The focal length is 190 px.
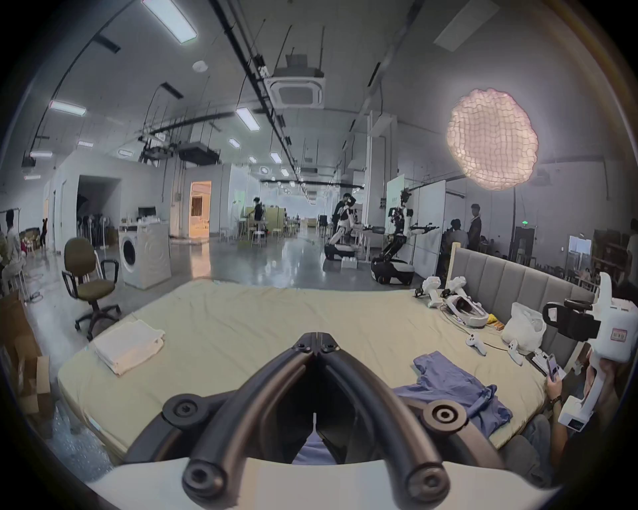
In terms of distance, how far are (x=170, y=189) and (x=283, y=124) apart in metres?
5.176

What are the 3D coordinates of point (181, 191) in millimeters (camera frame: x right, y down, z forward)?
(-5552, -2591, 5968)

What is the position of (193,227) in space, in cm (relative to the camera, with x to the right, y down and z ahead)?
(-493.4, -112.2, 630.7)

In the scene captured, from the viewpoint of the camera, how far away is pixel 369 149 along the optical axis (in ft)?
19.134

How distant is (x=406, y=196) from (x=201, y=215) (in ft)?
23.248

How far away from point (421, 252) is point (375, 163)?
13.132ft

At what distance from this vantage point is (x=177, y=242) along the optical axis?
5087 mm

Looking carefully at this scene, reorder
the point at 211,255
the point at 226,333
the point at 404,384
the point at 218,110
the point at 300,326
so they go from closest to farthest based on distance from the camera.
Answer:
the point at 404,384 → the point at 226,333 → the point at 300,326 → the point at 211,255 → the point at 218,110

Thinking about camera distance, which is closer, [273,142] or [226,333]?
[226,333]

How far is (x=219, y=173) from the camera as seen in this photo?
605.9cm

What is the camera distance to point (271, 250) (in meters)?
4.989

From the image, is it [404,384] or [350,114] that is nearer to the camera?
[404,384]

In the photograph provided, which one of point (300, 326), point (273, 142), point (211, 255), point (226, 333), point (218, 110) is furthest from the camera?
point (273, 142)

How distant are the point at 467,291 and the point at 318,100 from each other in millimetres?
3705

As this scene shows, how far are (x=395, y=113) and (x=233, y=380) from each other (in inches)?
307.71

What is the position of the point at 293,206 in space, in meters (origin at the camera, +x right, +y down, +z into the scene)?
(-1.045, -1.986, 7.404)

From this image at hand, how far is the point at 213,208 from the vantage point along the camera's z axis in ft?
20.589

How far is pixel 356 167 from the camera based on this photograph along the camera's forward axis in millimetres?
7042

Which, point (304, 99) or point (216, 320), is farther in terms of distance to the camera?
point (304, 99)

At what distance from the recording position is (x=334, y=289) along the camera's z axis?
8.340ft

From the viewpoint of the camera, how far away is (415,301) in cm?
108.4

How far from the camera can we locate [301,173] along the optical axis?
761.2cm

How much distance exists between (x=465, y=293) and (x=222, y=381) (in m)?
1.366
